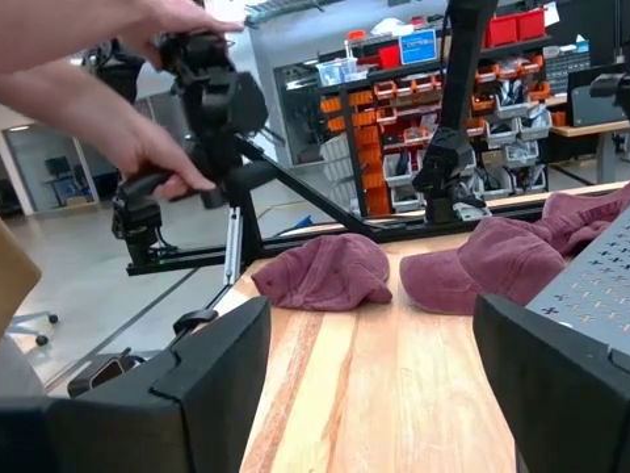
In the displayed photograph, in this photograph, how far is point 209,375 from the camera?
2.66 inches

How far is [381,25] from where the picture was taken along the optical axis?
5.122 metres

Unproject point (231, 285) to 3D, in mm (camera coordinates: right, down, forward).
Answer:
(-143, 85, 741)

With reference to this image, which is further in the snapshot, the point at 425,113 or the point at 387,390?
the point at 425,113

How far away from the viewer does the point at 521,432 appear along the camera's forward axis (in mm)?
84

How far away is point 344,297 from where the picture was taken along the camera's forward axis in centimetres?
56.3

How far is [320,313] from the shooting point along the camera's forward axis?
22.19 inches

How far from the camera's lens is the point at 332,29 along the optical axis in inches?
206.74

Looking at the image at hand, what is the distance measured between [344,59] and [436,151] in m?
2.591

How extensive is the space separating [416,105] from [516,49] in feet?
1.898

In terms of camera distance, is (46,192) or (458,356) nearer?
(458,356)

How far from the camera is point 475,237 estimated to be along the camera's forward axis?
0.520m

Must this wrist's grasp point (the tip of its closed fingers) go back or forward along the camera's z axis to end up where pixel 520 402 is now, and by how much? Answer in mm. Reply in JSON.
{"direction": "back", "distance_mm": 25}

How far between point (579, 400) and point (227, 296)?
657mm

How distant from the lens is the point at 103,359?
443 millimetres

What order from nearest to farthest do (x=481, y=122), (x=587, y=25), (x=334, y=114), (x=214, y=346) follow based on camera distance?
1. (x=214, y=346)
2. (x=481, y=122)
3. (x=334, y=114)
4. (x=587, y=25)

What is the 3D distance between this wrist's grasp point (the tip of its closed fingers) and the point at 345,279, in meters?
0.473

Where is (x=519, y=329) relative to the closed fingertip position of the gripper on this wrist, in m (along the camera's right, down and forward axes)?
(0.026, -0.001, -0.025)

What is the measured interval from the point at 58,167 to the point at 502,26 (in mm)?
5443

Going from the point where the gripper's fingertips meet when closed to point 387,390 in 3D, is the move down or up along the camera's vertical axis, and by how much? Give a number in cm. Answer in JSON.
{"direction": "down", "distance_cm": 12.1}

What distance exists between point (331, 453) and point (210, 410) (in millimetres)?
297

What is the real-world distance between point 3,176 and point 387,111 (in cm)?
521.5

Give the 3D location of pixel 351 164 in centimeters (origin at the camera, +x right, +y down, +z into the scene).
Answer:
(26.1, -50.8, 303.2)

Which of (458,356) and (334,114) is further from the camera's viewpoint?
(334,114)

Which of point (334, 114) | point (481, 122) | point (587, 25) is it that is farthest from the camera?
point (587, 25)

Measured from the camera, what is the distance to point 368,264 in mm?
580

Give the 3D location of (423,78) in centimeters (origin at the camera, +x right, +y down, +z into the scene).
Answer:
(60.6, -88.1, 235.2)
